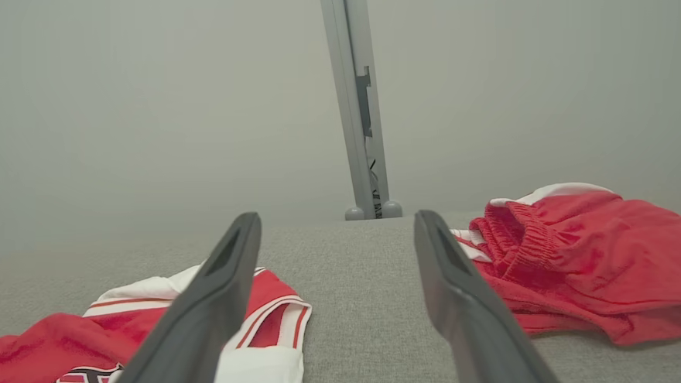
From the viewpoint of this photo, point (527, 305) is two hundred fifty-one millimetres away.
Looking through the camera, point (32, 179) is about eight hundred three millimetres away.
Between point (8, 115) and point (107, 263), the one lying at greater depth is point (8, 115).
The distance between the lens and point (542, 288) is two hundred fifty-nine millimetres.
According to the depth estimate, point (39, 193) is eight hundred eighteen millimetres from the camera.
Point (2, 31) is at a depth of six hundred sixty millimetres.
